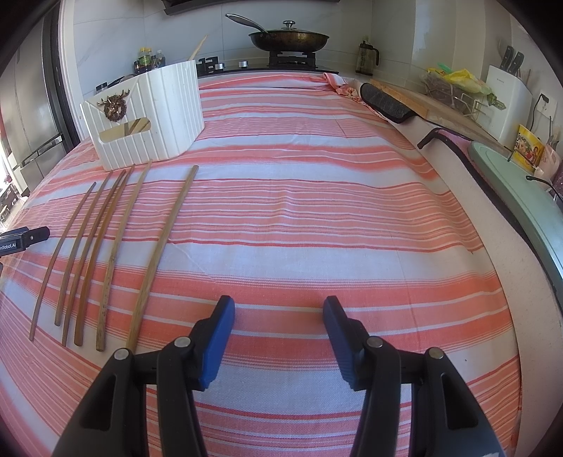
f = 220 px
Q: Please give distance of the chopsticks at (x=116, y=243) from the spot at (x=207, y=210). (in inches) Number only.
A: 3.6
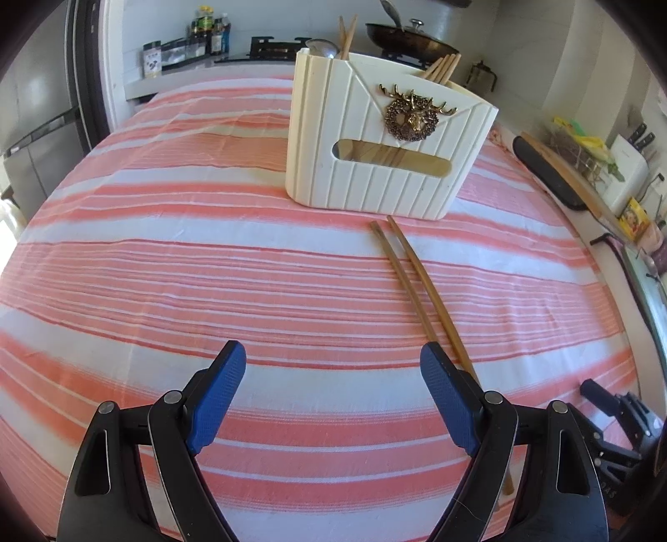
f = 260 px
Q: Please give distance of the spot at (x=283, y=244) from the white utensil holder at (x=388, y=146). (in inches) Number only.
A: 4.1
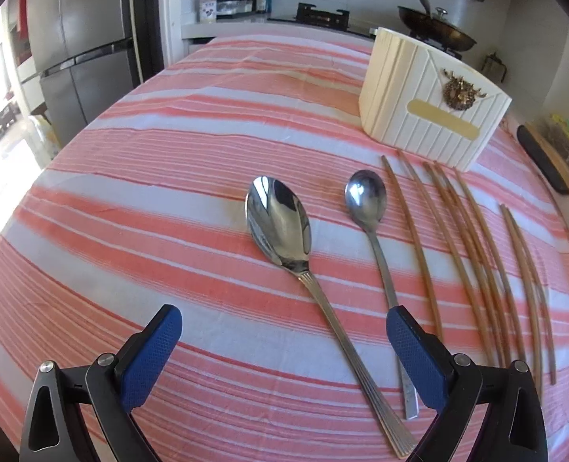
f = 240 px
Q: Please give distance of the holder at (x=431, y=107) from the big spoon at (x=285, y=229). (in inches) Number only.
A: 8.1
